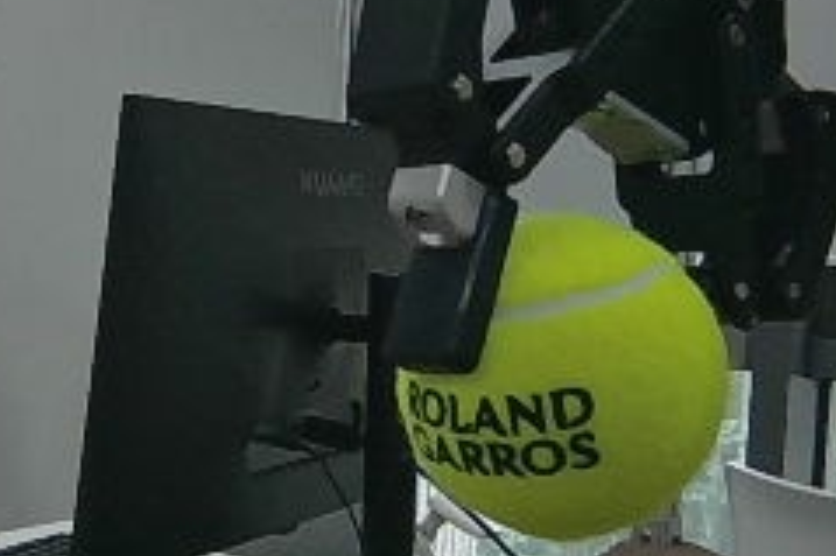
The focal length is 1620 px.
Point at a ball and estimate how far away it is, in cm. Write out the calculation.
Position in the image: (578, 428)
Opposite edges: (478, 511), (673, 264)
Size in the image = √((673 - 478)² + (511 - 264)²) = 315 px
True size ≈ 6.8 cm
Distance = focal length · true size / size in the image = 1620 · 6.8 / 315 = 35.0 cm
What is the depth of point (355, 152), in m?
1.293
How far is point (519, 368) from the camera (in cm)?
33.9
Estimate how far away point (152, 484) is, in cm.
109.7
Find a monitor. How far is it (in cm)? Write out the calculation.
Position in the image: (236, 407)
Opposite edges: (244, 543), (292, 116)
Size in the image = √((292 - 244)² + (543 - 116)²) = 430 px
True size ≈ 32.2 cm
Distance = focal length · true size / size in the image = 1620 · 32.2 / 430 = 121.3 cm
